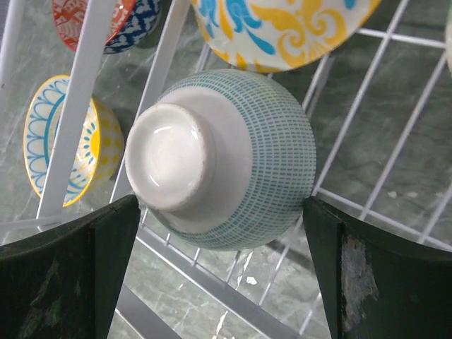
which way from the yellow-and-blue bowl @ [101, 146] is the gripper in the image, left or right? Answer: right
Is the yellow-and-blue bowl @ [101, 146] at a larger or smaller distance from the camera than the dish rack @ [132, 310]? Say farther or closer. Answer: farther
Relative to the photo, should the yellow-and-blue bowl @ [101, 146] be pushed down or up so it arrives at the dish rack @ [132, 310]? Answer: down
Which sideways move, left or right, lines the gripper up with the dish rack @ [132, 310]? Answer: left
